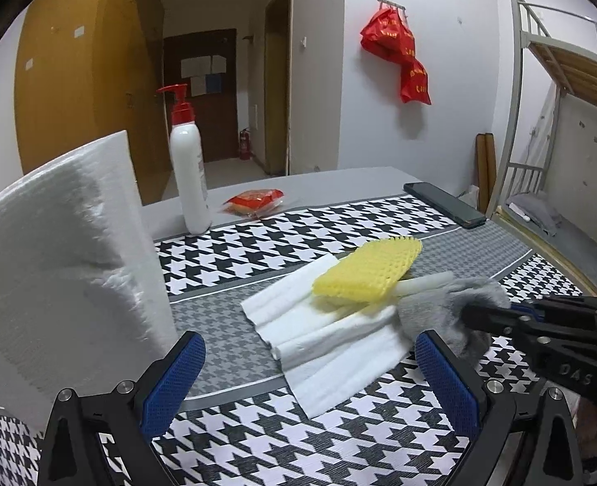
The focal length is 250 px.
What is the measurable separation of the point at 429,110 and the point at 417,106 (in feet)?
0.386

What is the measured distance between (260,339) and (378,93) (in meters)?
1.445

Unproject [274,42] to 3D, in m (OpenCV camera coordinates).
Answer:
(-0.268, -2.062, 2.005)

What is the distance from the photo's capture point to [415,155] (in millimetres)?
1509

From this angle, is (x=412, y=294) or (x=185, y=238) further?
(x=185, y=238)

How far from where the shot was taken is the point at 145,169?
187.2 centimetres

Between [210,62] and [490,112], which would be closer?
[490,112]

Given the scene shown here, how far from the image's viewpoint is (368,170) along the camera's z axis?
0.559 meters

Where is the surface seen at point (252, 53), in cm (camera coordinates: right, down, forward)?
(-60.9, -244.1, 256.2)

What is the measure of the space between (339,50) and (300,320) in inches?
54.68

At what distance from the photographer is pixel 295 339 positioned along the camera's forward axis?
169mm

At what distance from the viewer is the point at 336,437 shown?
4.81 inches

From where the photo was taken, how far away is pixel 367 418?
0.131 m

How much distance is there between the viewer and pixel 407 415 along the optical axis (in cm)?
12.9

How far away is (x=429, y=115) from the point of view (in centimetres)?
137.7

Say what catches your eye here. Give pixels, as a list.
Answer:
- white foam box [60, 260]

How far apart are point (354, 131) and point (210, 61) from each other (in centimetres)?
287.5

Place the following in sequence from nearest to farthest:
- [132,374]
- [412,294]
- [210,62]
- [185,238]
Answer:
[132,374]
[412,294]
[185,238]
[210,62]
